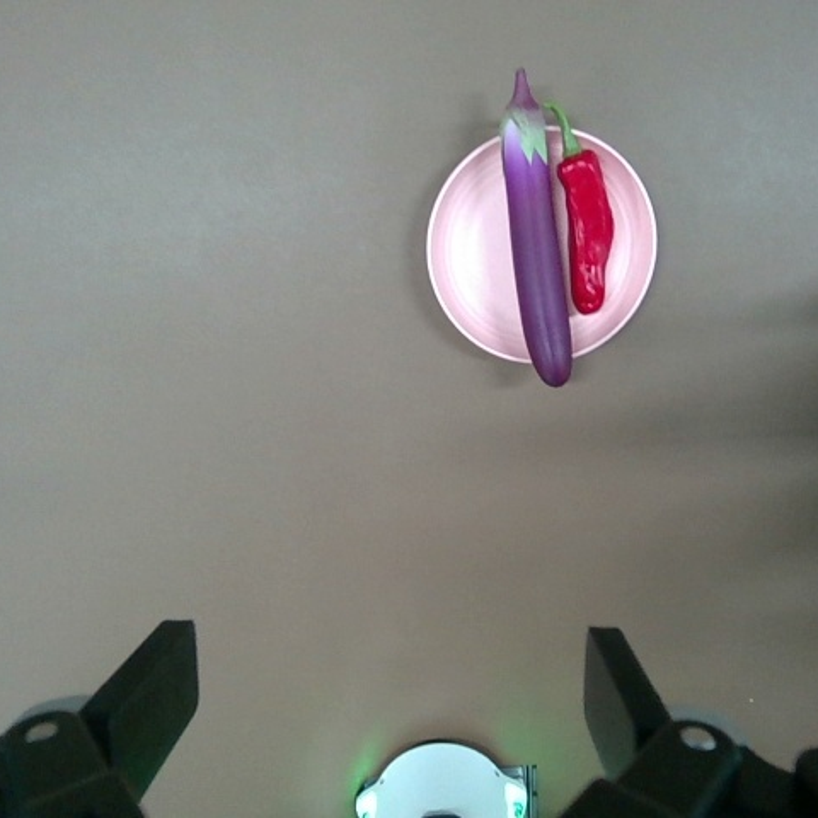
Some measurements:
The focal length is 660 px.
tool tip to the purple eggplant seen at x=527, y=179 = 44.1 centimeters
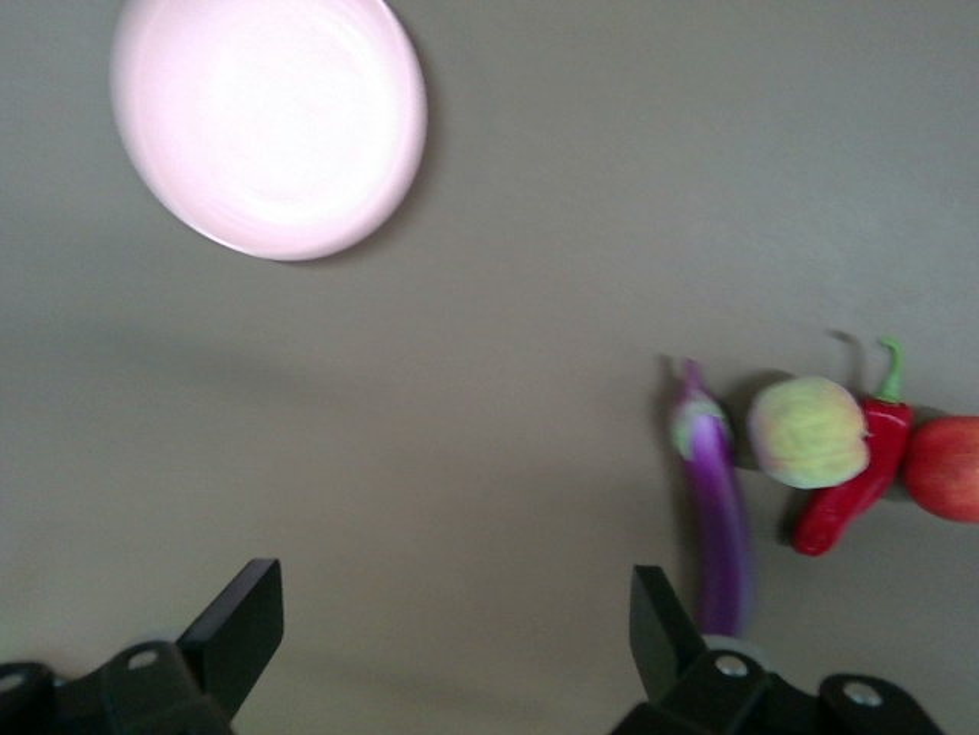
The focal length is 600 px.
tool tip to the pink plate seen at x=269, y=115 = 37.0 centimeters
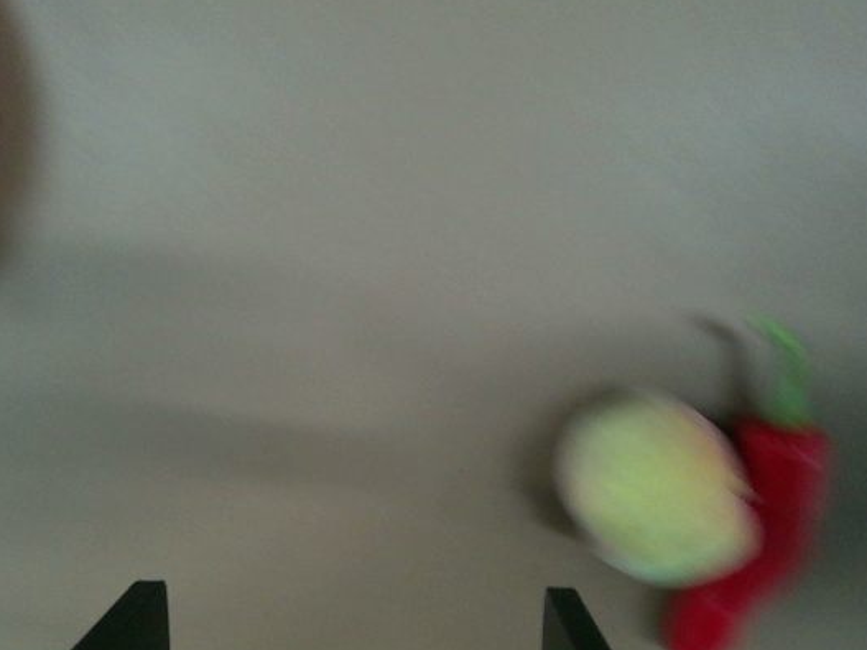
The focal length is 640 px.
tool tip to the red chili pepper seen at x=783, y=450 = 21.1 centimeters
